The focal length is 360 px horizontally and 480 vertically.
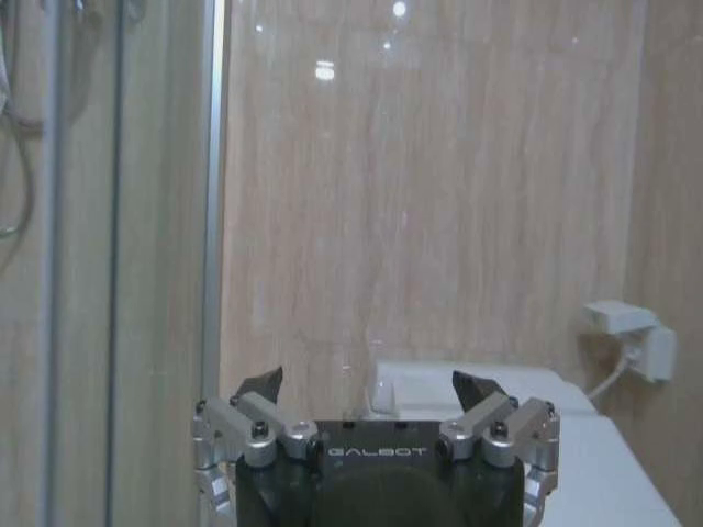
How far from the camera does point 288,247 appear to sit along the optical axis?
0.819m

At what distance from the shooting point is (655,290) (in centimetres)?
86.4

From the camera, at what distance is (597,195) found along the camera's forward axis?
86.8 cm

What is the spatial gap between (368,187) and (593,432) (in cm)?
55.3

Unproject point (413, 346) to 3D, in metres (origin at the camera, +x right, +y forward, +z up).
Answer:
(0.136, 0.844, -0.135)

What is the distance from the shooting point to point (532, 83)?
0.855 meters

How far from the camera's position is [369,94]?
83.1cm

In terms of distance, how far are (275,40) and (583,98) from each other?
0.748 meters

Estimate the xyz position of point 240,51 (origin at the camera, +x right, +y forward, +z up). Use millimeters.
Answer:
(-265, 810, 375)

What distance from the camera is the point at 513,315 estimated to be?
858mm

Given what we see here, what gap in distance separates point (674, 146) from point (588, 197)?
20.7 cm

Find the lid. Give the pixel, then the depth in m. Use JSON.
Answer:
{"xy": [615, 461], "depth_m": 0.514}

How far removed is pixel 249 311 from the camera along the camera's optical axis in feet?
2.668

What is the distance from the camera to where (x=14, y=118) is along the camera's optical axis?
2.537ft

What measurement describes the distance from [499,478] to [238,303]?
30.05 inches
